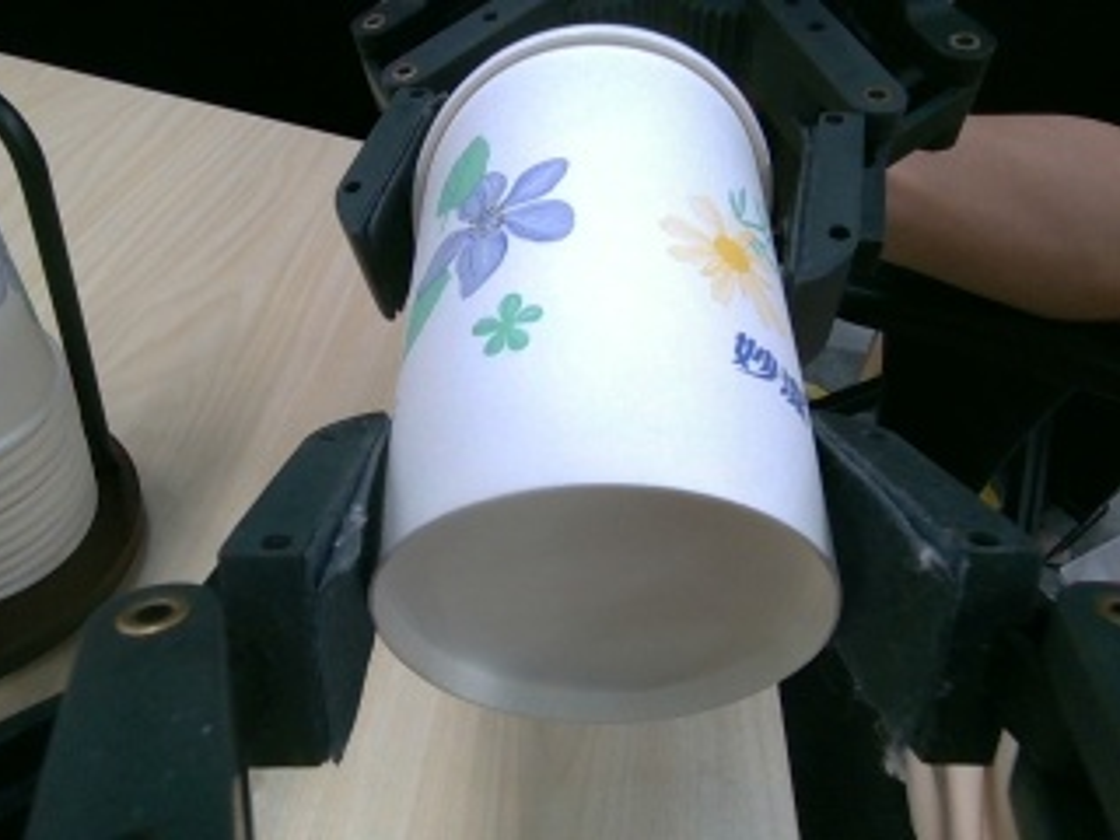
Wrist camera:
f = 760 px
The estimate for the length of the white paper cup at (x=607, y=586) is 0.088 m.
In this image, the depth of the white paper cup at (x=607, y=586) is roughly 0.078 m.
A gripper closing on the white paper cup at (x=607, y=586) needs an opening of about 0.045 m.
